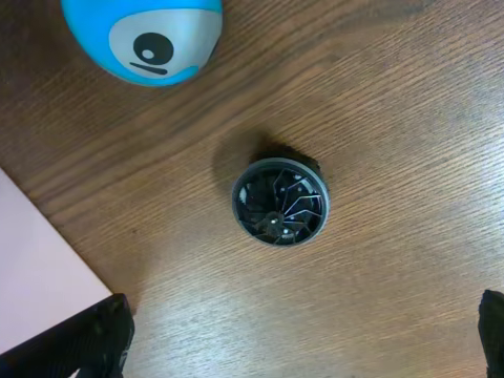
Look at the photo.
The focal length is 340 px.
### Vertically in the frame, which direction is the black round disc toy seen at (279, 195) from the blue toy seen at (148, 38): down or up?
down

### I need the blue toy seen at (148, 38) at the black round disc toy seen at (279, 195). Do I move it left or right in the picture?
right

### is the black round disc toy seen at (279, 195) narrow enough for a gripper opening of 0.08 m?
yes

